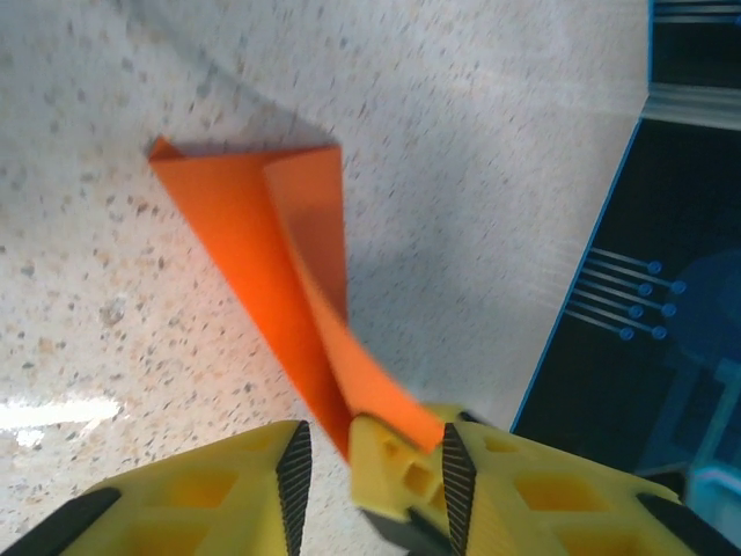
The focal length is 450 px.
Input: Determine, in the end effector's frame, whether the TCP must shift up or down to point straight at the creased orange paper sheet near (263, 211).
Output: up
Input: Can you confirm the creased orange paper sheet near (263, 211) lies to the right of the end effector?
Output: No
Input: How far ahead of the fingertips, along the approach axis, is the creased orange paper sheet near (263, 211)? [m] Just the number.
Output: 0.088
